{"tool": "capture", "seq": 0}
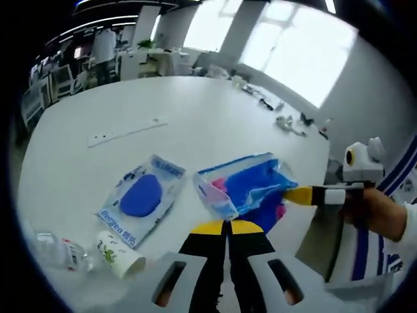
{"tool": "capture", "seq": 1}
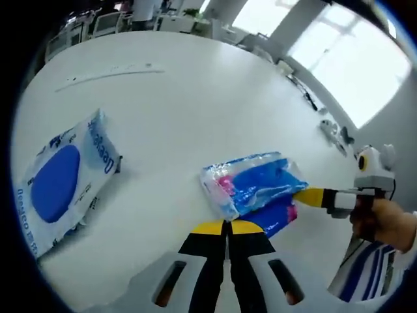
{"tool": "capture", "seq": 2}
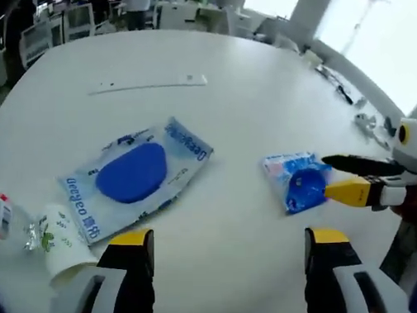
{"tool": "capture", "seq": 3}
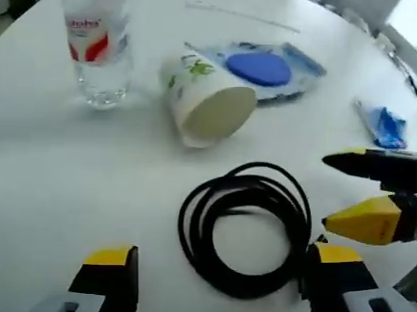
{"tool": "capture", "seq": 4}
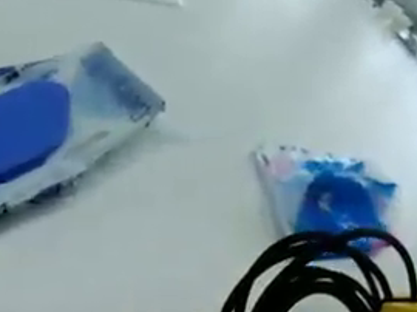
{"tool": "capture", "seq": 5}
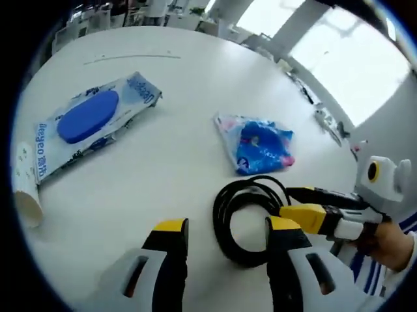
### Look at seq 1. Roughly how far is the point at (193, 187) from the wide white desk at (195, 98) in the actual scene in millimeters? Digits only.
163

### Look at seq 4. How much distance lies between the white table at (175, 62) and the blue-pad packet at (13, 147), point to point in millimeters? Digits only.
181

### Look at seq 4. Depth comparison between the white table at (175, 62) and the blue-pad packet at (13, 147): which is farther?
white table

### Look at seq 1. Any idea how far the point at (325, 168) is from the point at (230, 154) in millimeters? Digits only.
318

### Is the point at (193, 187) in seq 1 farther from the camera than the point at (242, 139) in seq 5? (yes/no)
no

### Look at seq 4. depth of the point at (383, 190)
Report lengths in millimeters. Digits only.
282

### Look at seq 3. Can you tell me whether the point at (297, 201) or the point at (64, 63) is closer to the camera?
point at (297, 201)

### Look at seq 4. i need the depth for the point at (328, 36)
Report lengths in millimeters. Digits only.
565

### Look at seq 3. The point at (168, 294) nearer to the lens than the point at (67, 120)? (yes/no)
yes

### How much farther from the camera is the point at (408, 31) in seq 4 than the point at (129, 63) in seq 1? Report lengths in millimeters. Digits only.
900

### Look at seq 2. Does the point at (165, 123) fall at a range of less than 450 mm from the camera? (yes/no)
yes

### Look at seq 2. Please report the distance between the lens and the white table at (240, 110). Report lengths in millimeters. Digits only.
371

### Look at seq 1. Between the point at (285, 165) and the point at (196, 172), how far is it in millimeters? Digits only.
126

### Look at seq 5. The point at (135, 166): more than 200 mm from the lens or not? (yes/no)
no

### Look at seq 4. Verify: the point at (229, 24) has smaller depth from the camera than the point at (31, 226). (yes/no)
no

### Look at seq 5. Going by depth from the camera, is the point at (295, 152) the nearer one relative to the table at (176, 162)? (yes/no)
no

